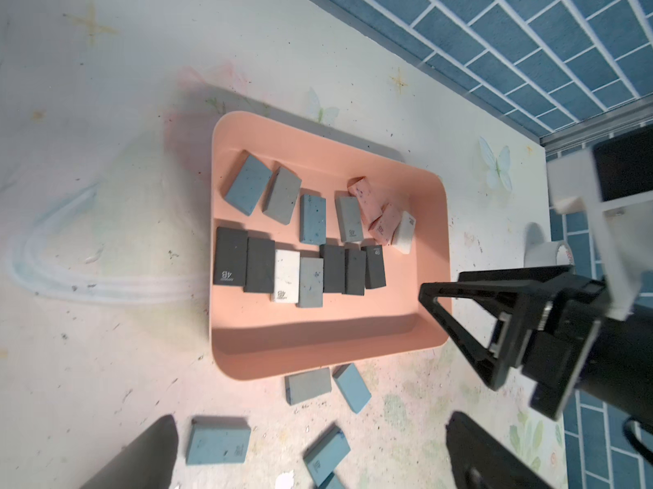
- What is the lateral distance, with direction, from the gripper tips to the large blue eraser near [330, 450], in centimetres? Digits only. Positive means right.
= +1.8
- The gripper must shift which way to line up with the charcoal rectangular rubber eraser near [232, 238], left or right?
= left
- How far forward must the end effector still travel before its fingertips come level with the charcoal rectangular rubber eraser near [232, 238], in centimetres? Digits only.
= 14.6
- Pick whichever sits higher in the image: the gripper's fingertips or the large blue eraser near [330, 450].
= The gripper's fingertips
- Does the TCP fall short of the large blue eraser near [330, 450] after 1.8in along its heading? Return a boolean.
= True
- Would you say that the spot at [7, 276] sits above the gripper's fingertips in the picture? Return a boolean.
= True
